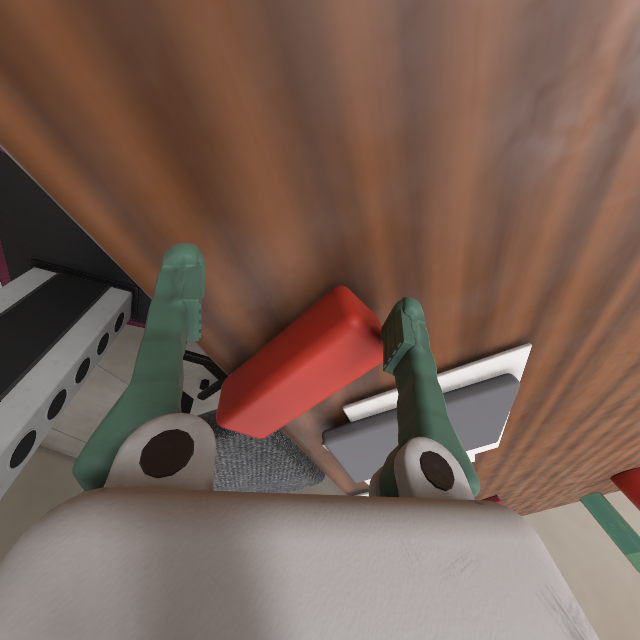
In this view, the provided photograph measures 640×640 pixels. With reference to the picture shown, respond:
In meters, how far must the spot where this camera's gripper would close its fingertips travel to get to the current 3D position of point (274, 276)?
0.04

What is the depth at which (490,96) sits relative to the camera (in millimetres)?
118

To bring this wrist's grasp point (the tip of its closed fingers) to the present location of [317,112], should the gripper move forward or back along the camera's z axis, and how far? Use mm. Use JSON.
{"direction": "back", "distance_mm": 23}

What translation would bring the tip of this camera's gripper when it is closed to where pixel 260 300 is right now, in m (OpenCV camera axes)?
(-0.033, 0.000, 0.036)

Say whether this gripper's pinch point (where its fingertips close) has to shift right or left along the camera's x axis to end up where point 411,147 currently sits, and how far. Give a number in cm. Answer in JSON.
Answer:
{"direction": "right", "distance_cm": 5.6}

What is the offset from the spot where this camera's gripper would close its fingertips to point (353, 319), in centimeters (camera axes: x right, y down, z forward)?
(2.8, 1.4, 0.5)

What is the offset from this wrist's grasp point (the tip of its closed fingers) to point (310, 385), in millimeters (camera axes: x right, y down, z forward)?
(2, 59, 32)

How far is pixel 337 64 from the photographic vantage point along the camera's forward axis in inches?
4.05

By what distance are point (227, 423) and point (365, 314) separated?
0.424 feet

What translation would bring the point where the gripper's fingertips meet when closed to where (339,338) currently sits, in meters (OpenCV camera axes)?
(0.020, 0.025, 0.008)

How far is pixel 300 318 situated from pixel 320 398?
6.0 cm

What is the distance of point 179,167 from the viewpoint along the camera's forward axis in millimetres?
117

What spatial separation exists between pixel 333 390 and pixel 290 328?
54 millimetres

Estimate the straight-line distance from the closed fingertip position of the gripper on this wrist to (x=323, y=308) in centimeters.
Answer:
3.0

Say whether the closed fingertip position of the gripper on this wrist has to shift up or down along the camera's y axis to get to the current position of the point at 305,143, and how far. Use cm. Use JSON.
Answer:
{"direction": "up", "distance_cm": 7.2}

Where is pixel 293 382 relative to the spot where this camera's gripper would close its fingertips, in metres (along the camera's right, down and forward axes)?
(-0.009, 0.055, 0.027)

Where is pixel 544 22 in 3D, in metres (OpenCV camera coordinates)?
(0.096, -0.128, 0.104)

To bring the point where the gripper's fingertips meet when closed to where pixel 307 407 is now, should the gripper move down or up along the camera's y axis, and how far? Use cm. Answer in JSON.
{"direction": "down", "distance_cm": 8.0}

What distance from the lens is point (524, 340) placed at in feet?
0.81

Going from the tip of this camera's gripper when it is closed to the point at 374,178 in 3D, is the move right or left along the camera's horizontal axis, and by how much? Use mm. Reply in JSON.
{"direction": "right", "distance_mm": 39}
